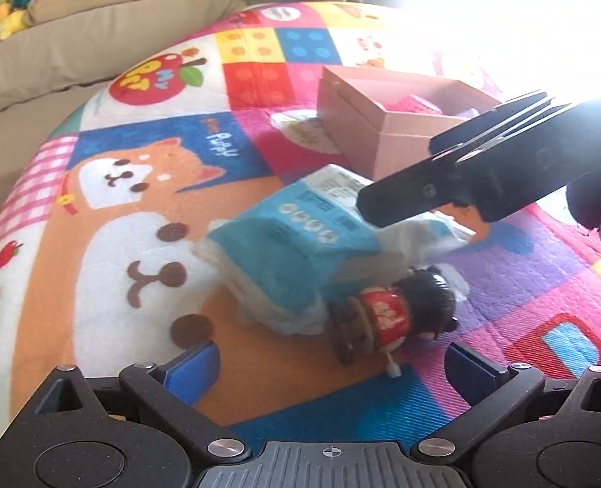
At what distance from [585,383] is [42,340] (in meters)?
0.23

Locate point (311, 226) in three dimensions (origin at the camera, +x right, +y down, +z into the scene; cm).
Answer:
(0.5, -0.8, 17.0)

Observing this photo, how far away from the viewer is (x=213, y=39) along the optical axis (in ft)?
1.63

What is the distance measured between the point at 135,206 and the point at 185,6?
3.606 feet

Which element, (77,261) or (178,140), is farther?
(178,140)

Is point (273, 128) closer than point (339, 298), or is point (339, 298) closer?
point (339, 298)

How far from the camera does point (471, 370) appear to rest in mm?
105

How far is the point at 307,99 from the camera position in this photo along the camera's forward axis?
49.4 cm

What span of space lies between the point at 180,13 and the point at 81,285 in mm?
1172

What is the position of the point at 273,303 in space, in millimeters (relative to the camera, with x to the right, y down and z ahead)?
(-13, 27, 161)

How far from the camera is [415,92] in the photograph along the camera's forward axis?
42.7 cm

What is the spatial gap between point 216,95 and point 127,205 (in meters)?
0.26

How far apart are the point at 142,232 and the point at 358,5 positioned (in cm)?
69.6

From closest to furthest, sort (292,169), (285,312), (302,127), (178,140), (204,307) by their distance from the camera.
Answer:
(285,312), (204,307), (292,169), (178,140), (302,127)

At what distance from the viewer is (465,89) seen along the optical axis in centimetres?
41.3

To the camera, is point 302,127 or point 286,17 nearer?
point 302,127

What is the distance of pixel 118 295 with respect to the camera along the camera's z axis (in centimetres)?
18.5

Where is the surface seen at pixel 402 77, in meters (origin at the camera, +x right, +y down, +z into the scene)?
(0.128, -0.219, 0.415)

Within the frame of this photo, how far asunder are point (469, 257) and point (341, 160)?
160 millimetres

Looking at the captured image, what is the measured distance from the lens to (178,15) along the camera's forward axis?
98.7 centimetres

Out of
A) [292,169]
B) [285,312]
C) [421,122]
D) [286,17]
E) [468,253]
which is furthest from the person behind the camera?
[286,17]

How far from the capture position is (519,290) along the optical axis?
7.99 inches

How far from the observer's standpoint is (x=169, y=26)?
0.99 m
